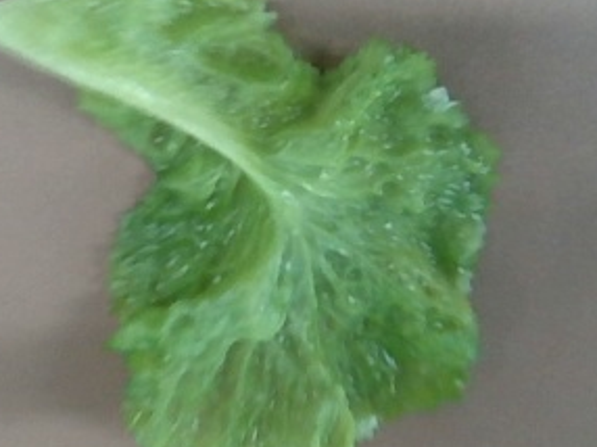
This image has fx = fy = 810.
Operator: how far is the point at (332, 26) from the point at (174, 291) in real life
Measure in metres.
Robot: 0.086
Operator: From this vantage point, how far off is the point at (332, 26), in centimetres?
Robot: 22.4
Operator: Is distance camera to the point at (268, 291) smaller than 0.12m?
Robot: no
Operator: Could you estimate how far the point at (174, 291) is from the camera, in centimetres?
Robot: 23.0
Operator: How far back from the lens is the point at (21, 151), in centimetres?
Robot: 21.9
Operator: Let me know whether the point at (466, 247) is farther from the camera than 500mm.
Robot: no
